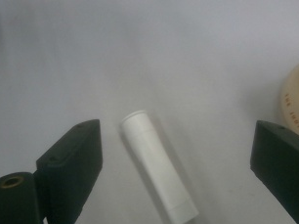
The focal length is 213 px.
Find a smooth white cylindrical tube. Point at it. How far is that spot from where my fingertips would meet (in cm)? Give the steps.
Where the fingertips would meet: at (173, 129), depth ≈ 11.2 cm
Smooth white cylindrical tube: at (158, 166), depth ≈ 15.7 cm
Forward = object depth − fingertip depth = 15.7 − 11.2 = 4.5 cm
Right of the fingertips ≈ -0.7 cm
Down from the fingertips ≈ 3.0 cm
Straight-line distance = √(forward² + right² + down²) = √(4.5² + (-0.7)² + 3.0²) = 5.5 cm
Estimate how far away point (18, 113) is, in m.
0.20
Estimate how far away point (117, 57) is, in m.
0.22
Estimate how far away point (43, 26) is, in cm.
24.3
